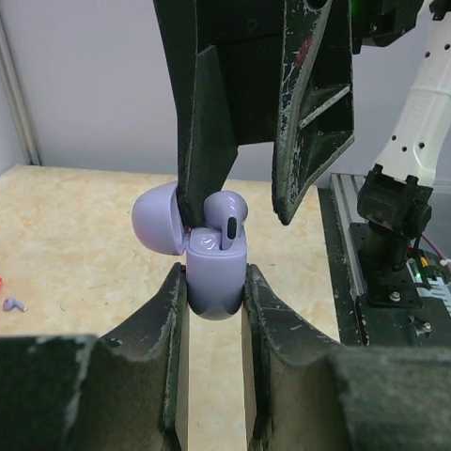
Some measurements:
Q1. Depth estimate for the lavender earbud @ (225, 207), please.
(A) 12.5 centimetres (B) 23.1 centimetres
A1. (A)

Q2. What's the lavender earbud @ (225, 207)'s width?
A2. 1.4 centimetres

